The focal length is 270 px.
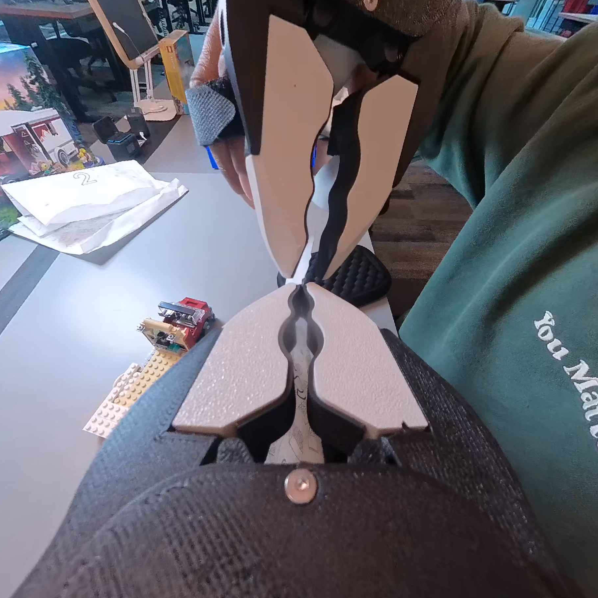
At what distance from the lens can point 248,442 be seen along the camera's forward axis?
2.66 inches

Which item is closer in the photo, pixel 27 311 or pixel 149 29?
pixel 27 311

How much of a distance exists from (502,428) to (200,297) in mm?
406

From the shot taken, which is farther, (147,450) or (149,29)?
(149,29)

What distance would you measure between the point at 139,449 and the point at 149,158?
0.930m

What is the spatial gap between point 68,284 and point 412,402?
1.777ft

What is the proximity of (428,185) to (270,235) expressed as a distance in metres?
2.464

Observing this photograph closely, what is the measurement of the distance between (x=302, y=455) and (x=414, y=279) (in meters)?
1.409

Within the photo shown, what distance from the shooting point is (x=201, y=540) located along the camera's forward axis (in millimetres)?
43

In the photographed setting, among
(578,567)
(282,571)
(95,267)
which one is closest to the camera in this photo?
(282,571)

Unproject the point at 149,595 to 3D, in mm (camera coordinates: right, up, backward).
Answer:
(-21, -42, -37)

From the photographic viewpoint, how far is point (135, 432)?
62 millimetres

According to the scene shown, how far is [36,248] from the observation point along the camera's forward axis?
1.584 feet

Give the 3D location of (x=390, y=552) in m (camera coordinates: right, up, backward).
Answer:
(0.015, -0.040, -0.041)

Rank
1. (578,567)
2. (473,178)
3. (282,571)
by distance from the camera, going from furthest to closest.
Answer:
1. (473,178)
2. (578,567)
3. (282,571)

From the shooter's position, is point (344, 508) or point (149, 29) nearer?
point (344, 508)

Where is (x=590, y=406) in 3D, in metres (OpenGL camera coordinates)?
(0.206, -0.076, -0.182)

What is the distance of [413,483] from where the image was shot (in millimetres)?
49

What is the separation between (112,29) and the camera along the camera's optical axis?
754 millimetres

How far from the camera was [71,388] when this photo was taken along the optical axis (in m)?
0.329

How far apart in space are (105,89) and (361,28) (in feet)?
14.737

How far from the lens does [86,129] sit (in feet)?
8.255

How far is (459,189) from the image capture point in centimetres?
35.0
